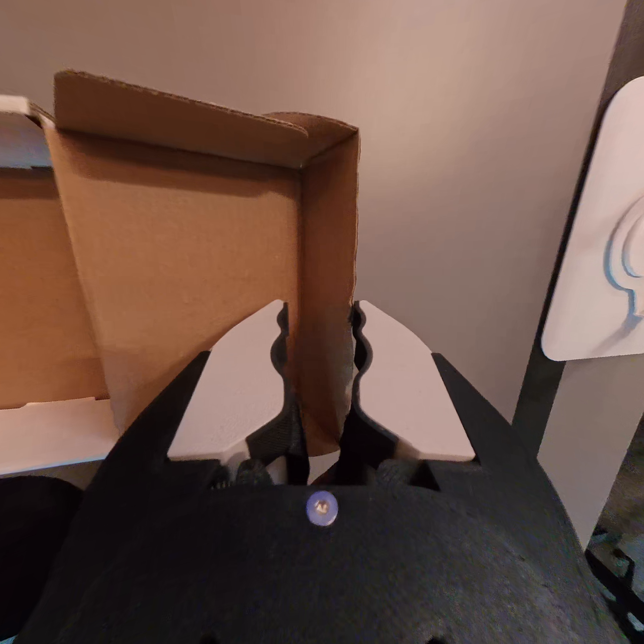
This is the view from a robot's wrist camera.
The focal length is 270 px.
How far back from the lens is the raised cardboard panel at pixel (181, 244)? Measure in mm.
122 mm
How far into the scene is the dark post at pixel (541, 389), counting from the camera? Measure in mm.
276 mm
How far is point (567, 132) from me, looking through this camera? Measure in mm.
201 mm
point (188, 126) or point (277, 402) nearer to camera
point (277, 402)
